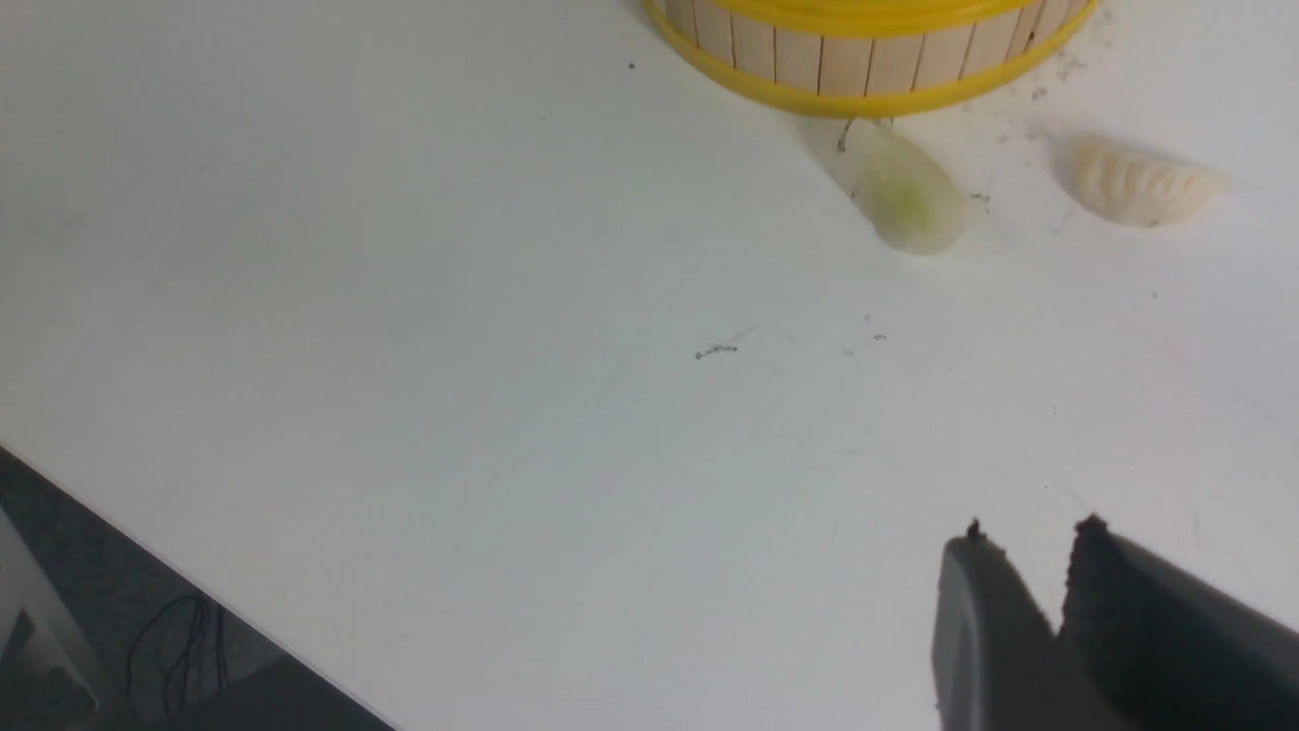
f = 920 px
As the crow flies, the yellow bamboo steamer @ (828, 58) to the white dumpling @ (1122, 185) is 12 centimeters.
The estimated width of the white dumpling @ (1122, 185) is 3 centimeters.
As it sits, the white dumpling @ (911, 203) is 2 centimeters tall.
